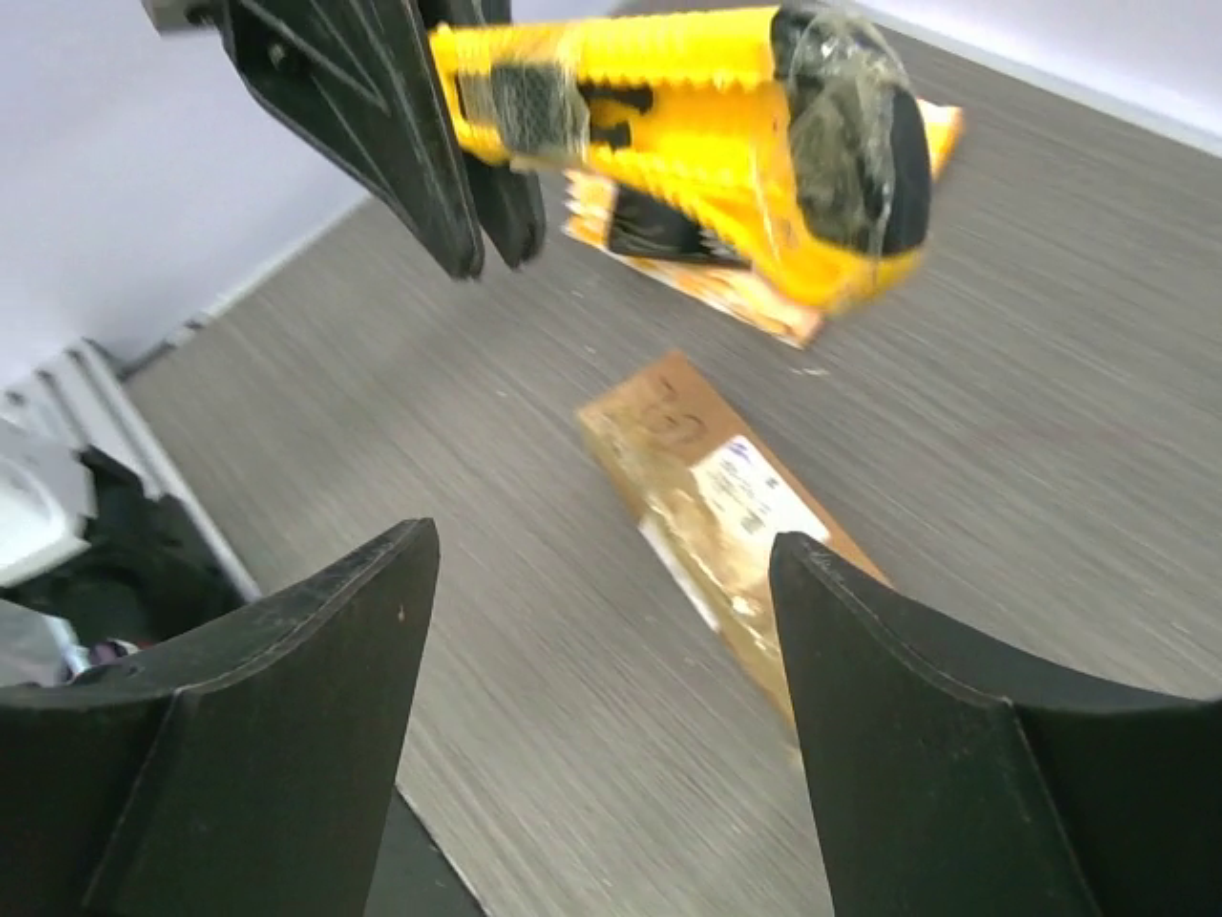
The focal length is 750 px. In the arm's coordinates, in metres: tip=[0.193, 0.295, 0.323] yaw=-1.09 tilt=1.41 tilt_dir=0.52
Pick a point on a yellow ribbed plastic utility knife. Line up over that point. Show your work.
Yellow ribbed plastic utility knife: pixel (770, 123)
Spot straight below the gripper: (715, 767)
Offset right in the image ≈ 0.037 m
Offset up in the image ≈ 0.021 m
Image right, in the arm's axes = (cos(yaw), sin(yaw)) = (cos(-1.09), sin(-1.09)) = (0.462, -0.887)
Image up, in the arm's axes = (-sin(yaw), cos(yaw)) = (0.887, 0.462)
Move = offset right * image right + offset up * image up = 0.037 * (0.462, -0.887) + 0.021 * (0.887, 0.462) = (0.036, -0.023) m
Goal = tip + move = (0.193, 0.295) + (0.036, -0.023) = (0.229, 0.272) m
Distance to move = sqrt(0.036^2 + (-0.023)^2) = 0.043 m
Lined up before moving (within 0.02 m)? 0.043 >= 0.02, so no
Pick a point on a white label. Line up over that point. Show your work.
White label: pixel (745, 491)
Spot straight below the gripper: (715, 767)
Offset right in the image ≈ 0.029 m
Offset up in the image ≈ 0.129 m
Image right, in the arm's axes = (cos(yaw), sin(yaw)) = (cos(-1.09), sin(-1.09)) = (0.462, -0.887)
Image up, in the arm's axes = (-sin(yaw), cos(yaw)) = (0.887, 0.462)
Move = offset right * image right + offset up * image up = 0.029 * (0.462, -0.887) + 0.129 * (0.887, 0.462) = (0.128, 0.034) m
Goal = tip + move = (0.193, 0.295) + (0.128, 0.034) = (0.321, 0.329) m
Distance to move = sqrt(0.128^2 + 0.034^2) = 0.132 m
Lined up before moving (within 0.02 m)? 0.132 >= 0.02, so no
